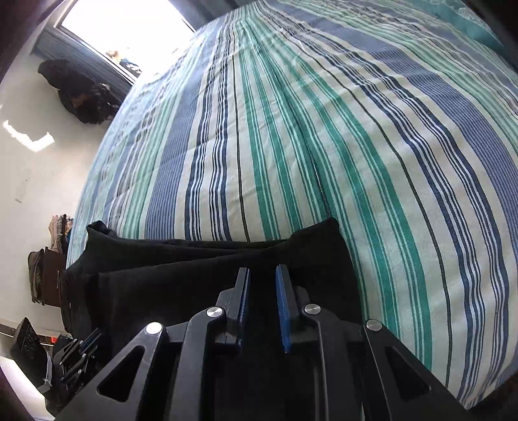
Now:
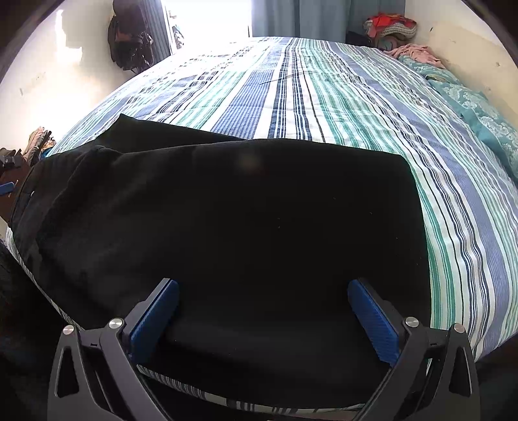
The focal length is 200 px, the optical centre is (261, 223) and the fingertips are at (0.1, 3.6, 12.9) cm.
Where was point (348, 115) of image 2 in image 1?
[279, 102]
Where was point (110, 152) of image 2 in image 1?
[91, 276]
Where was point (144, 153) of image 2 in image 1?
[107, 276]
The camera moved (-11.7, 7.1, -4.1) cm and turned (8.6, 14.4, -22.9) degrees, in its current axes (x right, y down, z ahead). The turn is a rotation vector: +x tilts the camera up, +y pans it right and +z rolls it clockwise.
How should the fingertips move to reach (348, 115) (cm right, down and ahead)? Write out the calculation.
In image 1: (279, 102)
Lens distortion: too large to triangulate
Estimated depth: about 25.0 cm
Right of the camera: about 13.0 cm
Down from the camera: about -16.3 cm
From the fingertips = (right, down, depth) - fingertips = (13.0, -16.3, 25.0) - (0.1, 3.6, 12.9) = (12.9, -19.9, 12.1) cm
Is that point where the fingertips would close? no
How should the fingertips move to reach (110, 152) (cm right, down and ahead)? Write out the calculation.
In image 1: (91, 276)
Lens distortion: too large to triangulate
Estimated depth: about 15.9 cm
Right of the camera: about -16.2 cm
Down from the camera: about -7.6 cm
From the fingertips = (right, down, depth) - fingertips = (-16.2, -7.6, 15.9) - (0.1, 3.6, 12.9) = (-16.3, -11.2, 3.0) cm
Is that point where the fingertips would close? no
